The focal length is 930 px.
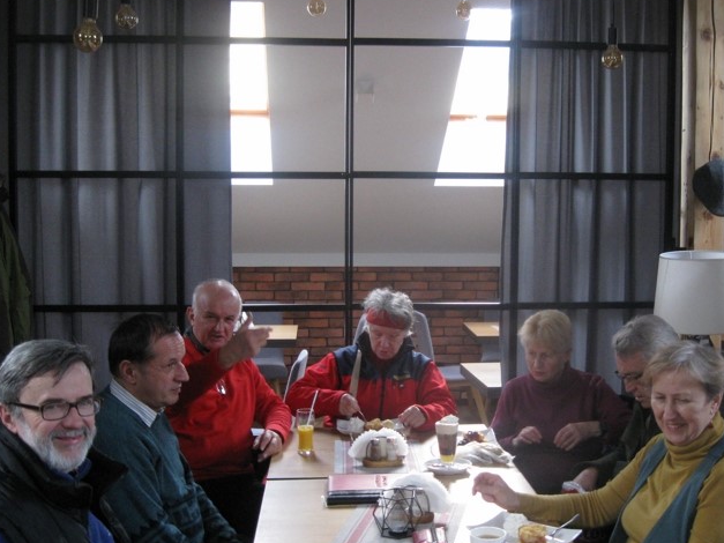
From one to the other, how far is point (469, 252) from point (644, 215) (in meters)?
2.64

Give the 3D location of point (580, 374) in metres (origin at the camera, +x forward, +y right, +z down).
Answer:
(3.52, 0.84, 0.40)

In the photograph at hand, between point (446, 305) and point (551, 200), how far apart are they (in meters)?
0.70

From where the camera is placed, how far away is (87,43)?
11.3 ft

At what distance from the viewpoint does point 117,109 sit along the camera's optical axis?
418cm

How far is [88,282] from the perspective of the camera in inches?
166

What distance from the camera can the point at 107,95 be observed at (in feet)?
13.7

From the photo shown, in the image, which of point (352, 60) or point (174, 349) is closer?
point (174, 349)

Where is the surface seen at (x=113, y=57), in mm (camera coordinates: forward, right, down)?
(4154, -1100, -950)

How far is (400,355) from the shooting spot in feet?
11.6

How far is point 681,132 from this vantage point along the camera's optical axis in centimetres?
432

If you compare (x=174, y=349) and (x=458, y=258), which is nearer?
(x=174, y=349)

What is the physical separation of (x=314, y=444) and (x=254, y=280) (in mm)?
3857

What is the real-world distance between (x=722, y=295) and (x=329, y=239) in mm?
3675

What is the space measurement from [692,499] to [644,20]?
113 inches

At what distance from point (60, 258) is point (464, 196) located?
307 centimetres

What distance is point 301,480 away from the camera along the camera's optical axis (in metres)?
2.74

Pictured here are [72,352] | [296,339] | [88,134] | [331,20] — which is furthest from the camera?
[296,339]

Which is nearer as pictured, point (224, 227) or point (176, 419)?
point (176, 419)

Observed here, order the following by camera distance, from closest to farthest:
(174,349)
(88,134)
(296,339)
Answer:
(174,349) → (88,134) → (296,339)

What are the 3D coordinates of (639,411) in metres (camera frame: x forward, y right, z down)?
(2.98, 0.90, 0.46)

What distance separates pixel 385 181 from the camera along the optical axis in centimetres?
624

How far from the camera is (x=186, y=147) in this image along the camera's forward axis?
418 cm
